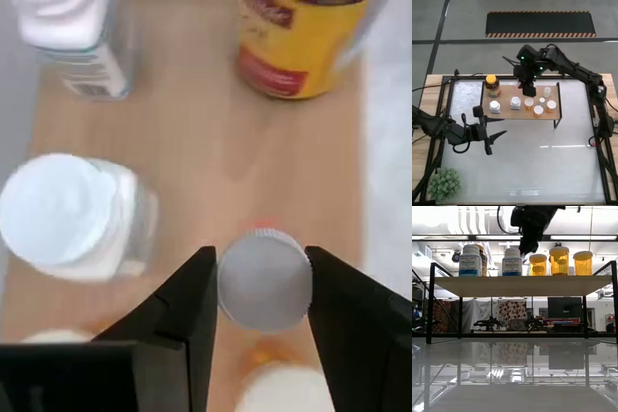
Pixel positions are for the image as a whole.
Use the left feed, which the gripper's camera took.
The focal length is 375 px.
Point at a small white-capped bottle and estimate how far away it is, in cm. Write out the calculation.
Pixel: (264, 279)
Endpoints: (264, 228), (264, 332)
Apparent span = 332 - 228 = 104 px
True span ~ 2.7 cm
Distance from the camera = focal length * true span / apparent span = 375 * 2.7 / 104 = 9.7 cm
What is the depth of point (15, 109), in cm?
38.5
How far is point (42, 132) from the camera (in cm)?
22.3
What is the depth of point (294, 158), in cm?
22.3
